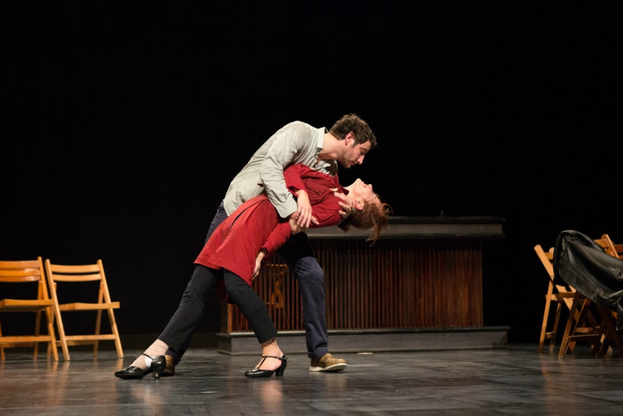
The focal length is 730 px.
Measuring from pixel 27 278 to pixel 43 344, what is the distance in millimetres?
1697

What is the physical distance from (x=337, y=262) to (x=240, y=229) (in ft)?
7.28

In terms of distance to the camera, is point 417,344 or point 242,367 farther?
point 417,344

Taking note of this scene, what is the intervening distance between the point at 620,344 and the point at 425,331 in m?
1.46

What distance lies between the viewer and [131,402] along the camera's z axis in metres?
2.34

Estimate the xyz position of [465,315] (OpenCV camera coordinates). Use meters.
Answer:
(1.12, 0.78, 5.34)

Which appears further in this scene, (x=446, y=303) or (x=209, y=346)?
(x=209, y=346)

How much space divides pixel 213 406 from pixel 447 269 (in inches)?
132

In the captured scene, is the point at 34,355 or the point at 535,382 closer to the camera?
the point at 535,382

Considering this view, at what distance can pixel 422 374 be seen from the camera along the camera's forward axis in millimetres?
3241

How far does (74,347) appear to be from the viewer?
686 centimetres

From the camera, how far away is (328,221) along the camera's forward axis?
126 inches

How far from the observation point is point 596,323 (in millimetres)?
4966

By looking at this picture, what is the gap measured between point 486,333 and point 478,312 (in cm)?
16

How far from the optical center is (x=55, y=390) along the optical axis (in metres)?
2.85

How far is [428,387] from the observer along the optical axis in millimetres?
2692

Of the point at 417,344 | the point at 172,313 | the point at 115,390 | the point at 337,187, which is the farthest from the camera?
the point at 172,313

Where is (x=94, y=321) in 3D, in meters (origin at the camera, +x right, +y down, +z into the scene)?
(-1.96, 1.02, 6.66)

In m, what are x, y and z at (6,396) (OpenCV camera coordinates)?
(-1.09, 0.68, 2.63)

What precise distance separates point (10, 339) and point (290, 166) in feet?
9.75

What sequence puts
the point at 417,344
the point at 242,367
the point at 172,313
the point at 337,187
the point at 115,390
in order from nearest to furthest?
the point at 115,390, the point at 337,187, the point at 242,367, the point at 417,344, the point at 172,313

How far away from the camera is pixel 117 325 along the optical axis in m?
6.69

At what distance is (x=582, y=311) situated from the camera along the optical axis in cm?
455
